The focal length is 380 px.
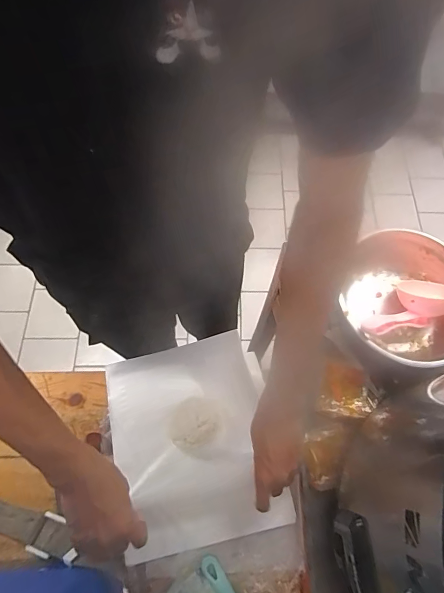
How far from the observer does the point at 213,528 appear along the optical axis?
566 millimetres

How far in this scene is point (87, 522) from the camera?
18.00 inches

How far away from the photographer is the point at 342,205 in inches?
15.05

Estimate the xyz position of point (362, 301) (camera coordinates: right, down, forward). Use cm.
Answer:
(25.2, 0.8, 65.9)

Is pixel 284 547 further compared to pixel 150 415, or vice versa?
pixel 150 415

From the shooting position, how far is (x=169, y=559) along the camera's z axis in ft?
1.811

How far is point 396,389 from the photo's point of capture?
1.897 feet

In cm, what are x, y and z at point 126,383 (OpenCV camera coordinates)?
(-15.3, 14.3, 63.6)

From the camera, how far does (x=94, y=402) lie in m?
0.635

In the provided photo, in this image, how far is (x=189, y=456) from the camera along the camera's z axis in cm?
59.3

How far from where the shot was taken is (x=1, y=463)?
604 millimetres

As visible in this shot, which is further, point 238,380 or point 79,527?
point 238,380

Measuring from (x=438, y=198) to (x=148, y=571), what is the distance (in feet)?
5.641

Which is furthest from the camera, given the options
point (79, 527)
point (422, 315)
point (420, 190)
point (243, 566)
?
point (420, 190)

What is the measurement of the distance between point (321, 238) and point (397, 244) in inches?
12.75

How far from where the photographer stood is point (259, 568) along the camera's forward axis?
52.9 cm

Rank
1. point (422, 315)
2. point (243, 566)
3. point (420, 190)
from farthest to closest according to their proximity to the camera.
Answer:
point (420, 190), point (422, 315), point (243, 566)

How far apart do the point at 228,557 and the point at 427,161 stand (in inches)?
71.85

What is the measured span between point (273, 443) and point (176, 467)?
0.176 metres

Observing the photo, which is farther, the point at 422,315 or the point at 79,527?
the point at 422,315

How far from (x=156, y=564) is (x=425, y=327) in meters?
0.547

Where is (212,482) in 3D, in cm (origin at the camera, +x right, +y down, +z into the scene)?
(-1.2, 28.5, 58.6)

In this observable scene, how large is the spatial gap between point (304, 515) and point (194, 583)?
17.8 centimetres
